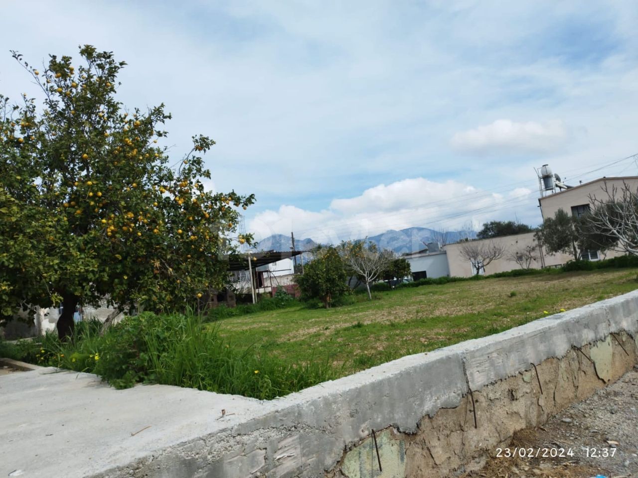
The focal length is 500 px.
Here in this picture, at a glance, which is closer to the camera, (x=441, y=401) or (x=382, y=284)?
(x=441, y=401)

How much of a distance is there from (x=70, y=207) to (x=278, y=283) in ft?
101

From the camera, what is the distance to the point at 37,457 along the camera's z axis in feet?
7.15

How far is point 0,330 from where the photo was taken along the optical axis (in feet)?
44.7

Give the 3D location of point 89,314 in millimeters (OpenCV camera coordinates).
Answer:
(-6747, 2239, 14586)

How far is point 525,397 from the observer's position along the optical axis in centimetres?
382

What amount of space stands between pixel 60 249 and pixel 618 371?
234 inches

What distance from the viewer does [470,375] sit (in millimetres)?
3439

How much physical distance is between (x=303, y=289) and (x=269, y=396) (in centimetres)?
2013

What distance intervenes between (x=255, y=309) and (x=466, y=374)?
23675mm

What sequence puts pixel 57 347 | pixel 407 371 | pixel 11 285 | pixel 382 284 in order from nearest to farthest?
pixel 407 371
pixel 11 285
pixel 57 347
pixel 382 284

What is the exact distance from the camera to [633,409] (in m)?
4.22

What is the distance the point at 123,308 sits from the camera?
661 centimetres

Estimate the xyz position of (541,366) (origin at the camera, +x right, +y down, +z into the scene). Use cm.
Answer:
(181, 104, 403)

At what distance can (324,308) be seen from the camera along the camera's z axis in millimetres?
21984

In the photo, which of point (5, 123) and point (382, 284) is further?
point (382, 284)

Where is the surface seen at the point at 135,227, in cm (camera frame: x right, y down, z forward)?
(-218, -13, 590)

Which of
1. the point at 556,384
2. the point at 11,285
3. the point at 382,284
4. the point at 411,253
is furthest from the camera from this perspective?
the point at 411,253

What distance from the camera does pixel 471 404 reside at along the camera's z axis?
3398 mm

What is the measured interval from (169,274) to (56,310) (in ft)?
45.2

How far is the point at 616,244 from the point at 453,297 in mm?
12673

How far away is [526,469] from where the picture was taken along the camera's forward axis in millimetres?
3254

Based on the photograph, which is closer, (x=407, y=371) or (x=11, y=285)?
(x=407, y=371)
